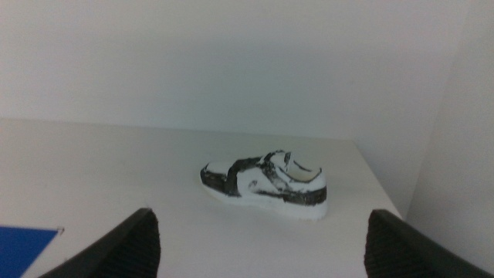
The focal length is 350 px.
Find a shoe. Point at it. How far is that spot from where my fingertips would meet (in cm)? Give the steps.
Where the fingertips would meet: at (263, 234), depth ~ 11.9 cm
Shoe: at (265, 183), depth ~ 42.2 cm
Ahead = object depth - fingertip depth = 42.2 - 11.9 = 30.3 cm
Right of the fingertips ~ 2.2 cm
Down from the fingertips ~ 2.0 cm
Total distance = sqrt(ahead**2 + right**2 + down**2) = sqrt(30.3**2 + 2.2**2 + 2.0**2) = 30.4 cm
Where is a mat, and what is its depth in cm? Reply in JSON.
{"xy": [28, 249], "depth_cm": 35.3}
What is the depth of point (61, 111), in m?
0.662
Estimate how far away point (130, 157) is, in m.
0.552
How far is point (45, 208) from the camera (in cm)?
42.0
